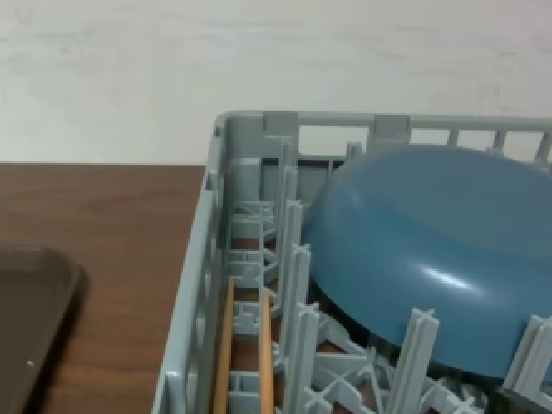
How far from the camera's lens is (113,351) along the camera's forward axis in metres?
0.338

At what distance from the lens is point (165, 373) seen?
19.1 cm

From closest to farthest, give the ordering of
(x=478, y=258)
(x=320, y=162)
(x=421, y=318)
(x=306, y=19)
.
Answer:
(x=421, y=318) < (x=478, y=258) < (x=320, y=162) < (x=306, y=19)

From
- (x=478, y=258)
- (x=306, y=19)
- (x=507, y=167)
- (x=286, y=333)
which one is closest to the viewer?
(x=478, y=258)

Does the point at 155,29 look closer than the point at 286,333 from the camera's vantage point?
No

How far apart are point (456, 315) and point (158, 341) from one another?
0.612 feet

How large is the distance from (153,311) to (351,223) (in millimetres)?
160

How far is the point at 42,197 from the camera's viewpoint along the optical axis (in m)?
0.524

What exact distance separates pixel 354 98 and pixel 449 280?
340 millimetres

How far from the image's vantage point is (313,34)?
1.806 feet

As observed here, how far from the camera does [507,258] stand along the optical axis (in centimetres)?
28.4

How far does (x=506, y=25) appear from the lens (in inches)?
22.16

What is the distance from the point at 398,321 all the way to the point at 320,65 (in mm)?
347

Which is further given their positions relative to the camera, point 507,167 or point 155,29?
point 155,29

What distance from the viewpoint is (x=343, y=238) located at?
1.008 ft

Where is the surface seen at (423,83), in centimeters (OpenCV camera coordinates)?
(14.6, -12.4, 58.0)

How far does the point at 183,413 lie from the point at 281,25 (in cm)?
43.3

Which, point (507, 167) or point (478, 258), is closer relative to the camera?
point (478, 258)

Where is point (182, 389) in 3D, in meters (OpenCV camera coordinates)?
(-0.035, 0.068, 0.194)

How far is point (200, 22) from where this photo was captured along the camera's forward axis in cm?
53.7

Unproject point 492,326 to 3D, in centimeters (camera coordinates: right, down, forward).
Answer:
(10.2, 5.8, 26.9)

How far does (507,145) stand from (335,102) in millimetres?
172

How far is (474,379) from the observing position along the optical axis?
0.316 m
